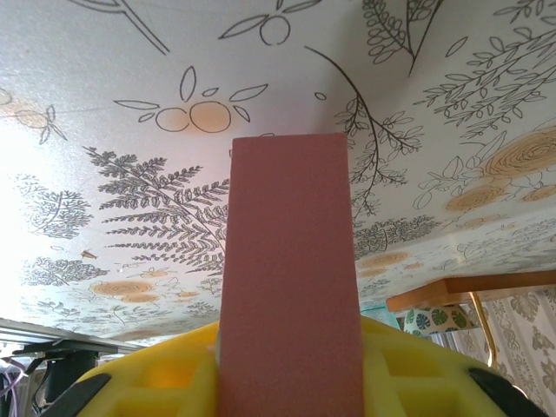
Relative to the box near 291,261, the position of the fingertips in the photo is lower.
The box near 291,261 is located 3.3 cm from the end effector's fingertips.
